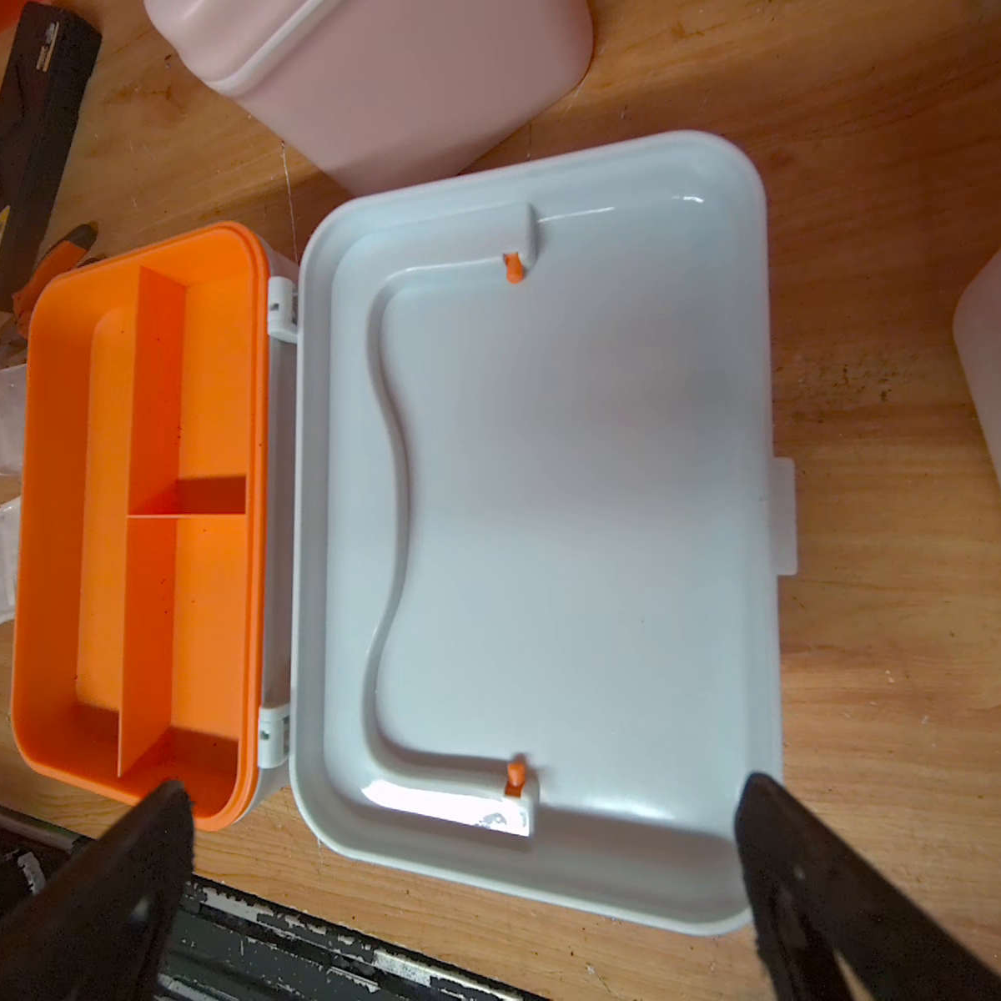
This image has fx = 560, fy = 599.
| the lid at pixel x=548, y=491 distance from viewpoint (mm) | 201 |
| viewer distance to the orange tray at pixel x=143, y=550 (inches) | 9.8 |
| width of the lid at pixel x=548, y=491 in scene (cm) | 16.6 |
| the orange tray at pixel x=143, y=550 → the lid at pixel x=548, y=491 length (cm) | 18.1 |
